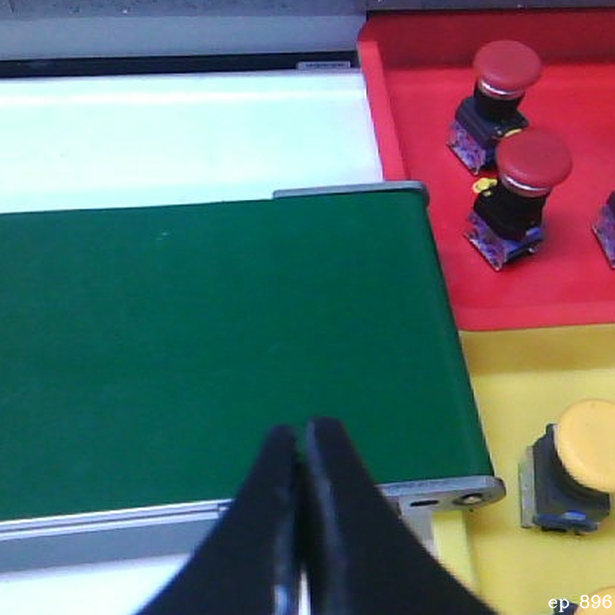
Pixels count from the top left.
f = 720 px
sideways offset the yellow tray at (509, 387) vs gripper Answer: 106 mm to the right
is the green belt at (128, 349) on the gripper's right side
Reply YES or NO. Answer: NO
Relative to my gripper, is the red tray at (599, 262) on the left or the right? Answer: right
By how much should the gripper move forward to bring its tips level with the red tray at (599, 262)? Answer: 305 mm
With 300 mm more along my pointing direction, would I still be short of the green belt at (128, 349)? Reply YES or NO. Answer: NO
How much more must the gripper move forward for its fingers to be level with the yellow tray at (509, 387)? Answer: 240 mm
